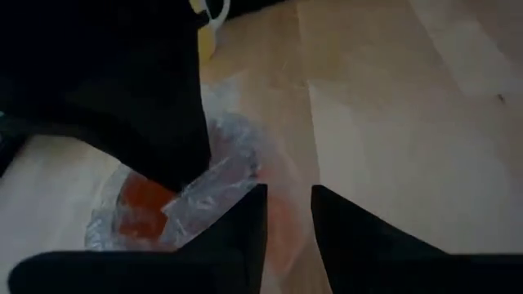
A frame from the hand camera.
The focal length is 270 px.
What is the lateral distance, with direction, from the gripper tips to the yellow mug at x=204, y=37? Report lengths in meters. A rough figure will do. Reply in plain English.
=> The side offset from the fingertips to the yellow mug at x=204, y=37 works out to 0.09m to the left.
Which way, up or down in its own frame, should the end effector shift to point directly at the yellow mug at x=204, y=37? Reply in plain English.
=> To aim directly at the yellow mug at x=204, y=37, the end effector must shift, in its own frame, up.
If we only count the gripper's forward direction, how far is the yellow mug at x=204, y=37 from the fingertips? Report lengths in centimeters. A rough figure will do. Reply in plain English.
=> The approach-axis offset between the TCP and the yellow mug at x=204, y=37 is 30cm.
